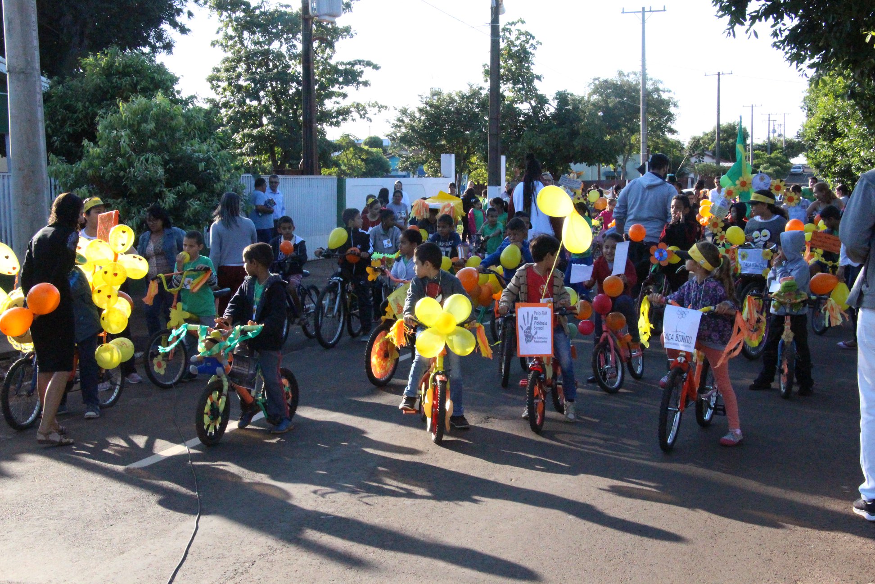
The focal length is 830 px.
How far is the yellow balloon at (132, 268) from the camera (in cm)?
723.8
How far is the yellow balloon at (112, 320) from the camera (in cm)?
709.0
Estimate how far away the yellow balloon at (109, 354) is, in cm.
694.5
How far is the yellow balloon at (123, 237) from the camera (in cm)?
708.2
